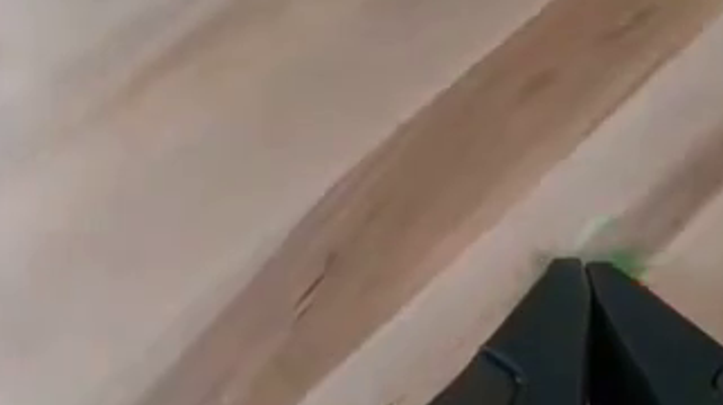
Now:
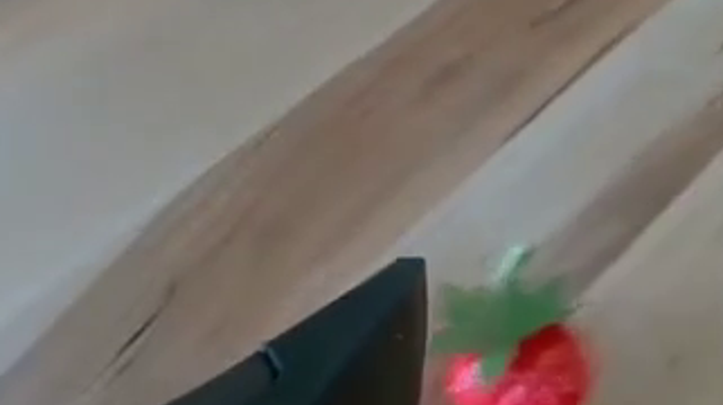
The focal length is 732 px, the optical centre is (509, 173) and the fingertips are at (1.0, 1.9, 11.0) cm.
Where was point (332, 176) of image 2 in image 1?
[449, 166]
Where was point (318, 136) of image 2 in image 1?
[437, 135]
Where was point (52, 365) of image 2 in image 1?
[244, 320]
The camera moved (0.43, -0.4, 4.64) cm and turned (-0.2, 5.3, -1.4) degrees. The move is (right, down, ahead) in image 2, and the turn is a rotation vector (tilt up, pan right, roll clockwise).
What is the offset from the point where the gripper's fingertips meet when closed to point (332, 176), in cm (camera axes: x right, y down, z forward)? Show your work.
Match in image 1: (449, 166)
Lens distortion: small
Without the rotation = (449, 166) rotated by (0.2, -5.3, 1.4) degrees = (380, 161)
Disparity in x = 380 − 332 = 48 px
Pixels from centre = 380 − 509 = -129 px
Depth = (focal length × move right − pixels from centre × move ahead) ÷ disparity = (732 × 0.43 − (-129) × 4.64) ÷ 48 = (314.76 − (-598.56)) ÷ 48 = 913.32 ÷ 48 = 19.0 cm
Right of the camera = (x − centre x) × depth ÷ focal length = (332 − 509) × 19.0 ÷ 732 = -4.6 cm
Down from the camera = (y − centre y) × depth ÷ focal length = (176 − 173) × 19.0 ÷ 732 = 0.1 cm
From the fingertips = (right, down, depth) − fingertips = (-4.6, 0.1, 19.0) − (1.0, 1.9, 11.0) = (-5.6, -1.8, 8.0) cm
Between the fingers? no
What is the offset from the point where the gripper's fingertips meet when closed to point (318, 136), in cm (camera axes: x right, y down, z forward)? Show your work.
Match in image 1: (437, 135)
Lens distortion: small
Without the rotation = (437, 135) rotated by (0.2, -5.3, 1.4) degrees = (369, 129)
Disparity in x = 369 − 318 = 51 px
Pixels from centre = 369 − 509 = -140 px
Depth = (focal length × move right − pixels from centre × move ahead) ÷ disparity = (732 × 0.43 − (-140) × 4.64) ÷ 51 = (314.76 − (-649.6)) ÷ 51 = 964.36 ÷ 51 = 18.9 cm
Right of the camera = (x − centre x) × depth ÷ focal length = (318 − 509) × 18.9 ÷ 732 = -4.9 cm
Down from the camera = (y − centre y) × depth ÷ focal length = (136 − 173) × 18.9 ÷ 732 = -1.0 cm
From the fingertips = (right, down, depth) − fingertips = (-4.9, -1.0, 18.9) − (1.0, 1.9, 11.0) = (-5.9, -2.9, 7.9) cm
Between the fingers? no
